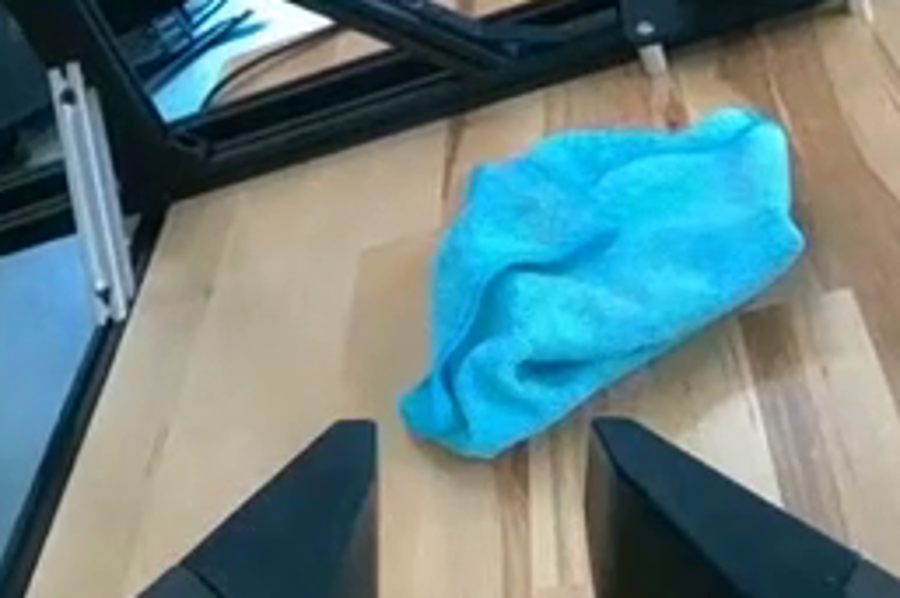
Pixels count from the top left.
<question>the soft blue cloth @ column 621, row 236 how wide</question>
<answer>17 centimetres.</answer>
